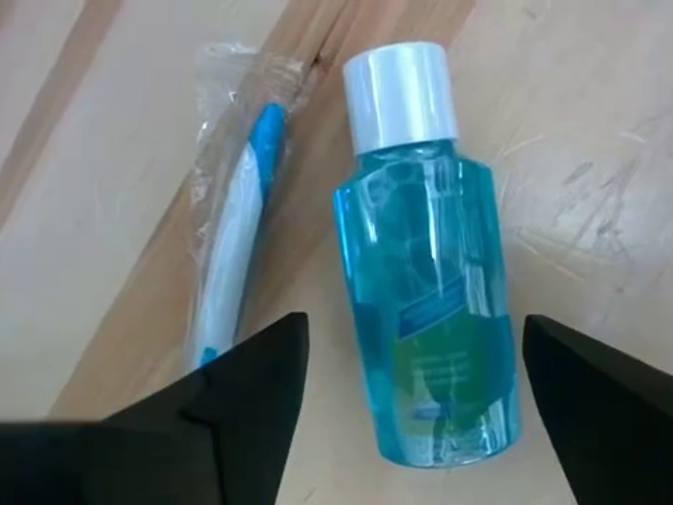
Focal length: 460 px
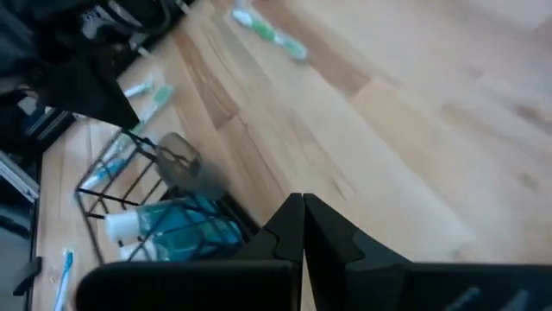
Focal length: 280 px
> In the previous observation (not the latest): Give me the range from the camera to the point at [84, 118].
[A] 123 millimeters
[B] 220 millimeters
A
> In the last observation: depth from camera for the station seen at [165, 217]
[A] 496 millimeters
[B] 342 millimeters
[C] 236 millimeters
C
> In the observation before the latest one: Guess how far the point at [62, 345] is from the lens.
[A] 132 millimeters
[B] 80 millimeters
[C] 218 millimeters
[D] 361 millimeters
A
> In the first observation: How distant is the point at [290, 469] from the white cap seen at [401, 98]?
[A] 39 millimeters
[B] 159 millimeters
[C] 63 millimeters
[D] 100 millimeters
D
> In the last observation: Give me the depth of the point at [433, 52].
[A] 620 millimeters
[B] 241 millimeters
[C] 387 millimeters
B
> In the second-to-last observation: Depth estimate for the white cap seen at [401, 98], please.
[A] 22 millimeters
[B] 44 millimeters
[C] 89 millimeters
C
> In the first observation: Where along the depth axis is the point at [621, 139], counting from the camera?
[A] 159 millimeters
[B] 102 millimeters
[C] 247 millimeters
B
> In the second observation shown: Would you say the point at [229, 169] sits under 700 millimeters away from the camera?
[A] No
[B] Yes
B
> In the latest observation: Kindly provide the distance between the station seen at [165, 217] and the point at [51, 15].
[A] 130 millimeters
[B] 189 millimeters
B
